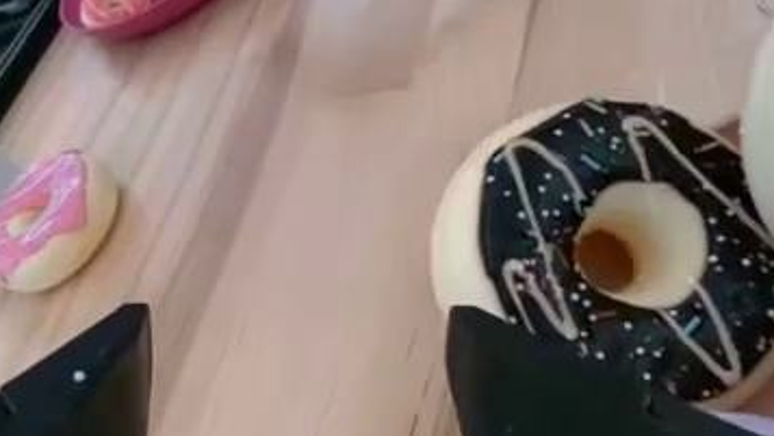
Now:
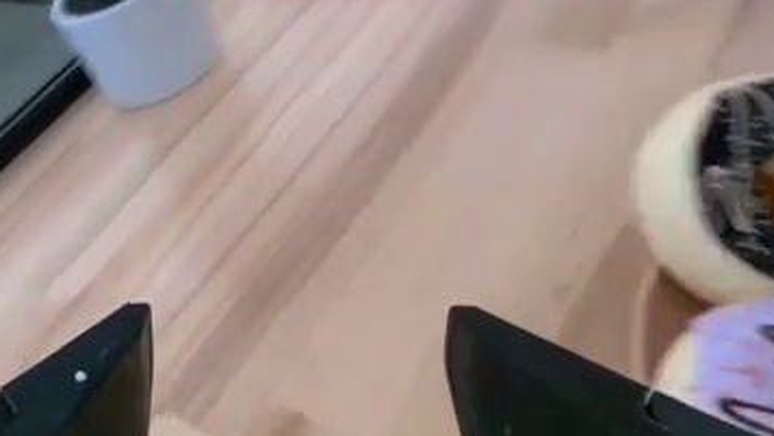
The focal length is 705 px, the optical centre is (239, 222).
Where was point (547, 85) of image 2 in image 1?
[355, 145]
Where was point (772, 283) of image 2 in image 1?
hidden
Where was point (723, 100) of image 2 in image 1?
[494, 166]
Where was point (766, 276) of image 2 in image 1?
hidden
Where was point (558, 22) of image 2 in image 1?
[354, 66]
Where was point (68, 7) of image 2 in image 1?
out of view
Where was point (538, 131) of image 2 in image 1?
[355, 206]
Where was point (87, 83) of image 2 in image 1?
out of view
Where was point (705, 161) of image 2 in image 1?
[498, 253]
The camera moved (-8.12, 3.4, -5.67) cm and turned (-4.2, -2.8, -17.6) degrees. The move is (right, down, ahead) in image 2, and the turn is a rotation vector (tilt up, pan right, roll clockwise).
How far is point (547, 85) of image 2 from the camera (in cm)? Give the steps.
In image 1: (355, 145)
Lens distortion: small
With the camera's turn undone = (355, 145) rotated by (4.2, 2.8, 17.6) degrees = (418, 137)
Disparity in x = 418 − 547 = -129 px
Pixels from centre = 418 − 239 = 179 px
Depth = (focal length × move right − pixels from centre × move ahead) / disparity = (705 × (-8.12) − 179 × (-5.67)) / (-129) = (-5724.6 − (-1014.93)) / (-129) = -4709.67 / (-129) = 36.5 cm
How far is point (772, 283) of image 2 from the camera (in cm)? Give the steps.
In image 1: hidden, so can't triangulate
Depth by eye ≈ 21.0 cm
